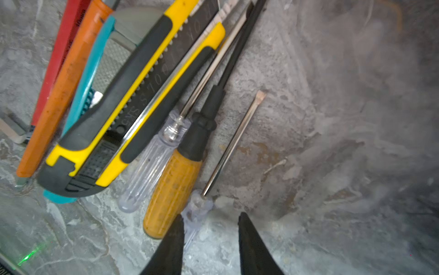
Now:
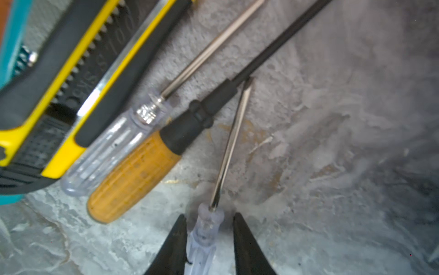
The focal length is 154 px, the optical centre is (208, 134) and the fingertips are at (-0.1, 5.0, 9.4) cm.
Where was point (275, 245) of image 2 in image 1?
[290, 263]
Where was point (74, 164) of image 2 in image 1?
[121, 180]
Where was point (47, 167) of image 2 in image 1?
[100, 178]
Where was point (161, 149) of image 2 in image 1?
[181, 161]
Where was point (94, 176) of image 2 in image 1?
[138, 193]
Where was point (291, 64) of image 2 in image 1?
[303, 95]
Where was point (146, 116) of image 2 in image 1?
[171, 134]
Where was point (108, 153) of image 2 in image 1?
[144, 168]
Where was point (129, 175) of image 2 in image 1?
[165, 191]
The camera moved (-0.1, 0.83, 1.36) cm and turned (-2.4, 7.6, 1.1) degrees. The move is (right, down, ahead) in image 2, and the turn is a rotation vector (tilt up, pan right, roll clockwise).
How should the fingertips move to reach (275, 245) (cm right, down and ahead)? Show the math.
Same point in image 1: (290, 263)
Lens distortion: small
Without the rotation = (290, 263) rotated by (2.4, -7.6, -1.1) degrees = (265, 244)
Disparity in x = 265 - 275 = -10 px
Pixels from centre = 265 - 208 = 57 px
Depth = (focal length * move right - pixels from centre * move ahead) / disparity = (154 * (-0.1) - 57 * 1.36) / (-10) = (-15.4 - 77.52) / (-10) = -92.92 / (-10) = 9.3 cm
Right of the camera ≈ 4.1 cm
Down from the camera ≈ 6.3 cm
Offset = (right, down, depth) - fingertips = (4.1, 6.3, 9.3) - (-0.1, 5.0, 9.4) = (4.2, 1.3, -0.1) cm
Is that point where the fingertips would close? maybe
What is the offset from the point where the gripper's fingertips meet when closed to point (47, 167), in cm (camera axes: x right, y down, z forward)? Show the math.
Same point in image 1: (100, 178)
Lens distortion: small
Without the rotation = (100, 178) rotated by (2.4, -7.6, -1.1) degrees = (69, 178)
Disparity in x = 69 - 47 = 22 px
Pixels from centre = 69 - 208 = -139 px
Depth = (focal length * move right - pixels from centre * move ahead) / disparity = (154 * (-0.1) - (-139) * 1.36) / 22 = (-15.4 - (-189.04)) / 22 = 173.64 / 22 = 7.9 cm
Right of the camera = (x - centre x) * depth / focal length = (47 - 208) * 7.9 / 154 = -8.3 cm
Down from the camera = (y - centre y) * depth / focal length = (167 - 134) * 7.9 / 154 = 1.7 cm
Offset = (right, down, depth) - fingertips = (-8.3, 1.7, 7.9) - (-0.1, 5.0, 9.4) = (-8.2, -3.3, -1.5) cm
Is that point where the fingertips would close? no
